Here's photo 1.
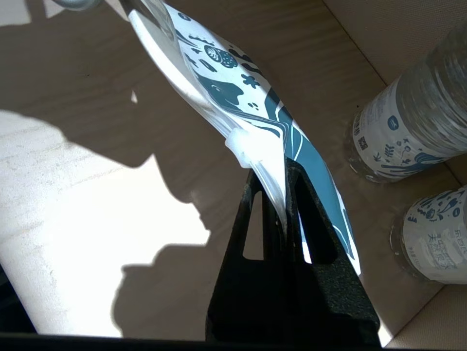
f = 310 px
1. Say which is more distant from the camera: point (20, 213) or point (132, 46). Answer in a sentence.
Of point (20, 213) and point (132, 46), the one sitting further away is point (132, 46).
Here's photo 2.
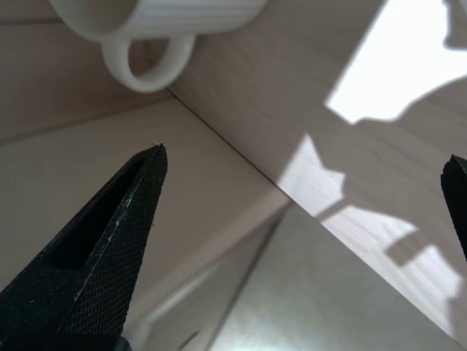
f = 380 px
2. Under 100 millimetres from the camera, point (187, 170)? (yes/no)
no
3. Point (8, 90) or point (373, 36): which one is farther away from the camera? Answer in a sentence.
In terms of distance to the camera, between point (8, 90) and point (373, 36) the larger belongs to point (8, 90).
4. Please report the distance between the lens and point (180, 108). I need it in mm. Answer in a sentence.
The camera's distance to point (180, 108) comes out to 307 millimetres.
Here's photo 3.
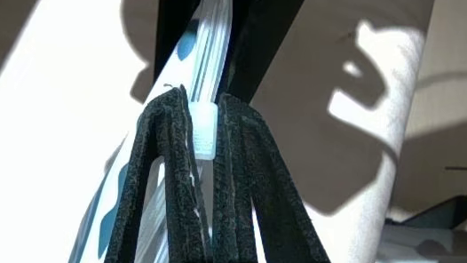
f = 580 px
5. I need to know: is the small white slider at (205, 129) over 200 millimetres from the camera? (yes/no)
no
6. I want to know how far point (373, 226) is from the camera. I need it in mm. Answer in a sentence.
As far as I can tell, point (373, 226) is 281 millimetres from the camera.
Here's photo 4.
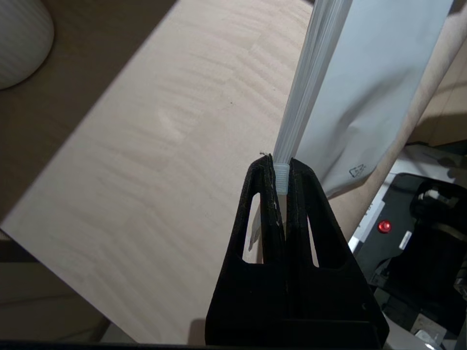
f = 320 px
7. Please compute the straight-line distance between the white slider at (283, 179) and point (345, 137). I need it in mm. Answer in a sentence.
As the crow flies, the white slider at (283, 179) to point (345, 137) is 48 millimetres.
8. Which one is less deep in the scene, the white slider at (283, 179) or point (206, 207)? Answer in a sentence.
Between the white slider at (283, 179) and point (206, 207), the one closer to the camera is the white slider at (283, 179).
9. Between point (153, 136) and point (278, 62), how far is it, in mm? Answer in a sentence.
The vector from point (278, 62) to point (153, 136) has a length of 105 millimetres.
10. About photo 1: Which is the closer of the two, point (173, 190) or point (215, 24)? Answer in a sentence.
Between point (173, 190) and point (215, 24), the lens is nearest to point (173, 190).
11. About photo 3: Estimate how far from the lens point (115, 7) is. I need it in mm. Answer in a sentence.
The camera's distance to point (115, 7) comes out to 311 millimetres.
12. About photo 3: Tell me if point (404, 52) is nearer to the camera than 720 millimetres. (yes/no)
yes
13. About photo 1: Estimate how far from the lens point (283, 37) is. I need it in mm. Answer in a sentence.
From where the picture was taken, point (283, 37) is about 297 millimetres away.
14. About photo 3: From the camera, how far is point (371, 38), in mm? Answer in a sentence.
Along the camera's viewing axis, point (371, 38) is 311 millimetres out.
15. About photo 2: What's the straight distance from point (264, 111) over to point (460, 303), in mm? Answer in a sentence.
A straight line from point (264, 111) to point (460, 303) would be 172 millimetres long.
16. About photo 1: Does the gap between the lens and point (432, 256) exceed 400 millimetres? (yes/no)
no
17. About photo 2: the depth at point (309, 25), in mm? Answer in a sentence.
Seen from the camera, point (309, 25) lies at a depth of 213 millimetres.
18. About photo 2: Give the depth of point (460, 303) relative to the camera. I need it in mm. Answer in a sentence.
Looking through the camera, point (460, 303) is about 211 millimetres away.
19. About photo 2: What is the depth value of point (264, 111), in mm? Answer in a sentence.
In camera coordinates, point (264, 111) has a depth of 255 millimetres.
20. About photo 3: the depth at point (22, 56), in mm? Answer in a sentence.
Looking through the camera, point (22, 56) is about 297 millimetres away.
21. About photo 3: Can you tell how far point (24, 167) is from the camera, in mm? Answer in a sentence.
The distance between the lens and point (24, 167) is 272 millimetres.
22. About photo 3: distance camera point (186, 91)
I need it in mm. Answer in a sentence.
In camera coordinates, point (186, 91) has a depth of 123 millimetres.
